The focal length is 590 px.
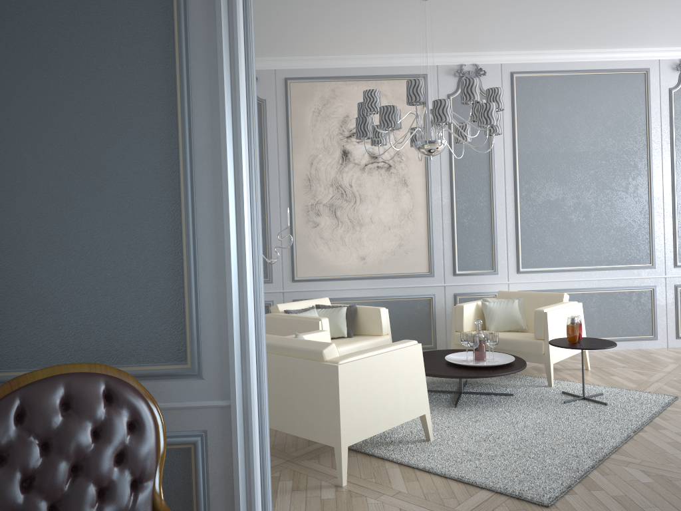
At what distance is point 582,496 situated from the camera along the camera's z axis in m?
2.49

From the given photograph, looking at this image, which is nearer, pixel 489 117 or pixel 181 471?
pixel 181 471

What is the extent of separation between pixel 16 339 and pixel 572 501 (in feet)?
7.16

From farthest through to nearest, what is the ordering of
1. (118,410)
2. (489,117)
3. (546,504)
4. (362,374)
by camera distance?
(489,117), (362,374), (546,504), (118,410)

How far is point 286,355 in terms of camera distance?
2.98 m

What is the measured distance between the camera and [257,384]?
5.82ft

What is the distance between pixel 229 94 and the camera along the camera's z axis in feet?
5.56

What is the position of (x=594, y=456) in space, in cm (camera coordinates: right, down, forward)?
(124, 103, 289)

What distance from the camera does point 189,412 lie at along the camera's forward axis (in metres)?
1.69

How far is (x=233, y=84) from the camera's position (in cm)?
169

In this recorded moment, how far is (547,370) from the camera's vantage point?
422 cm

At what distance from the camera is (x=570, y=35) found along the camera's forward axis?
4923 mm

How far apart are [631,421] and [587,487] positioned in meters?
1.01

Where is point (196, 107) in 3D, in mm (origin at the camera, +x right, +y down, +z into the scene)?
(-410, -392, 1680)

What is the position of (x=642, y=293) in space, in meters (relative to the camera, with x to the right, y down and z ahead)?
(2.79, 0.45, 5.45)

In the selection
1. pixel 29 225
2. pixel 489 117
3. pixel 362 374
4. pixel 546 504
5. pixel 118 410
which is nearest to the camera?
pixel 118 410

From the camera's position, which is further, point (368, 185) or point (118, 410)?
point (368, 185)

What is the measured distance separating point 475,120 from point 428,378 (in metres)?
1.98

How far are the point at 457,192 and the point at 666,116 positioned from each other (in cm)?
206

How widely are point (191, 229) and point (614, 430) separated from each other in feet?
8.91

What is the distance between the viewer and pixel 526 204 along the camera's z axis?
540 cm

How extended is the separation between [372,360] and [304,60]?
330 cm

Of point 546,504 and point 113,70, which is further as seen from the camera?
point 546,504
